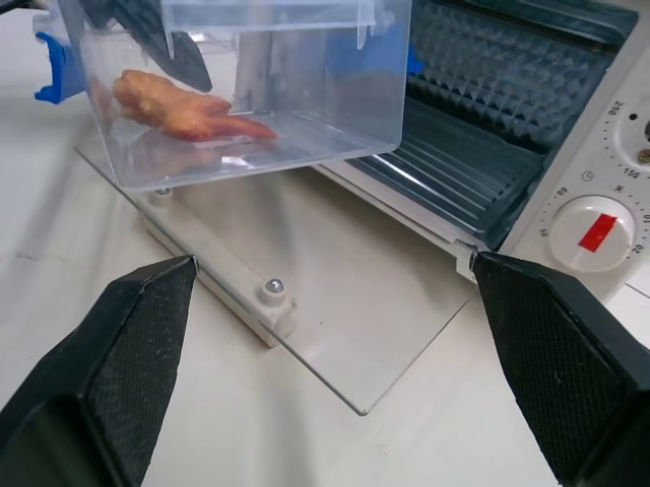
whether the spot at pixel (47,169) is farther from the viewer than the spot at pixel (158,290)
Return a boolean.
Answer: true
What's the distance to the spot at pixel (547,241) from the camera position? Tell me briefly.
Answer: 0.236 m, roughly.
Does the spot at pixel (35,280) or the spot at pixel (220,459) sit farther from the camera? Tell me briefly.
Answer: the spot at pixel (35,280)
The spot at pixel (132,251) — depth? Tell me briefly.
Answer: It's roughly 0.266 m from the lens.
